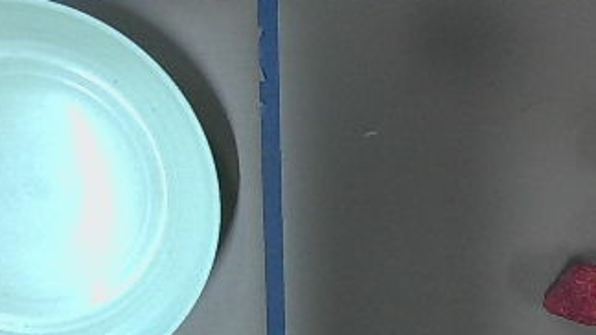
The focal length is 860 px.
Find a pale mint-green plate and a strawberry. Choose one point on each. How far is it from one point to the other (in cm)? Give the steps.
Pale mint-green plate: at (13, 188), depth ~ 43.5 cm
Strawberry: at (585, 297), depth ~ 43.4 cm
Offset in the image plane ~ 29.4 cm
Depth offset = 43.5 - 43.4 = 0.1 cm
Straight-line distance = sqrt(offset in the image plane**2 + depth offset**2) = sqrt(29.4**2 + 0.1**2) = 29.4 cm
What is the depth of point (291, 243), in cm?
45.1
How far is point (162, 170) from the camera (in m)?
0.432
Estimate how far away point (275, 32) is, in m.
0.424
